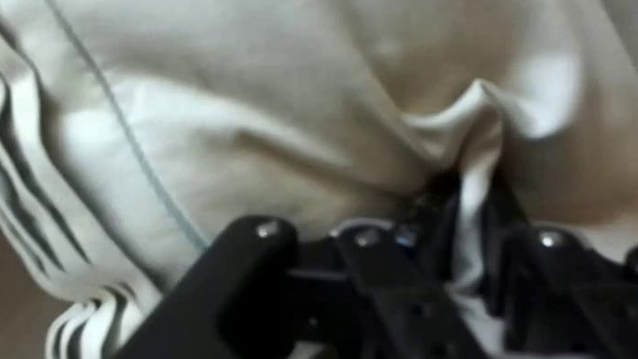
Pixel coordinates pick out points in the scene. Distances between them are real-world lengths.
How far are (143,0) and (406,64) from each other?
0.193 ft

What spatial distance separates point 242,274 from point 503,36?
85 mm

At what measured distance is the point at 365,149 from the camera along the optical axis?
15.1 cm

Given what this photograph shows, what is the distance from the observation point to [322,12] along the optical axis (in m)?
0.140

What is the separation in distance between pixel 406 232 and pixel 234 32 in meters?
0.055

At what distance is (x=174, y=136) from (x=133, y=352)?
5.7cm

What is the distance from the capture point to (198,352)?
0.095 metres

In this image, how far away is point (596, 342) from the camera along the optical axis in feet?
0.313

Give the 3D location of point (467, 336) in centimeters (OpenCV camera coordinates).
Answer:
(2.0, 2.2, 9.2)

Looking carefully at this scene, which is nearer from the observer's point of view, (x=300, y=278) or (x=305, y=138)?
(x=300, y=278)

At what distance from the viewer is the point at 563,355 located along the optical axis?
0.106 m

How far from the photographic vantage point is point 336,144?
149 millimetres

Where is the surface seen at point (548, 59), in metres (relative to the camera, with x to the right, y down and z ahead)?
(0.054, -0.028, 0.154)

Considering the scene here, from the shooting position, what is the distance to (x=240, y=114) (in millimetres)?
143

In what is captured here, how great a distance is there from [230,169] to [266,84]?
20 millimetres

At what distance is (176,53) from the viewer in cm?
14.1

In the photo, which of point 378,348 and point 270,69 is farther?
point 270,69

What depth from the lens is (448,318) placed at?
0.096 metres

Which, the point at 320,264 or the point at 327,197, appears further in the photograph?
the point at 327,197

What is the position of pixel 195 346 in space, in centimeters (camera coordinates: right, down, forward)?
(-1.8, 2.4, 9.6)
